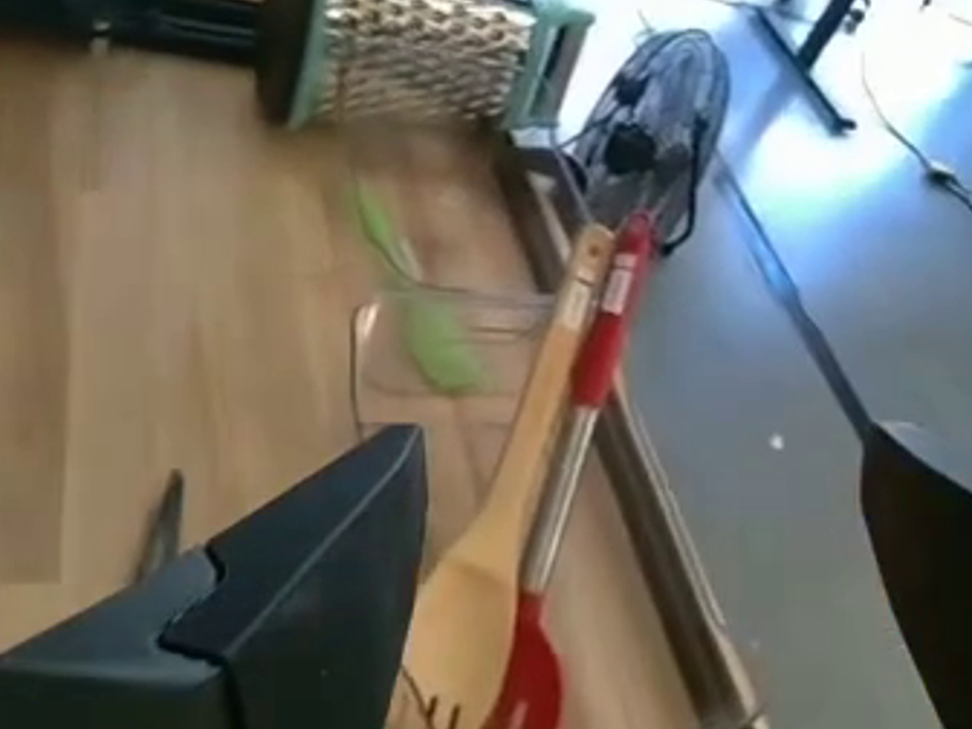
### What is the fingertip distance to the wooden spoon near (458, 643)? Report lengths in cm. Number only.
38.5

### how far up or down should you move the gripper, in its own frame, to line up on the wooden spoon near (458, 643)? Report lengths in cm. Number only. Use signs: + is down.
26.5

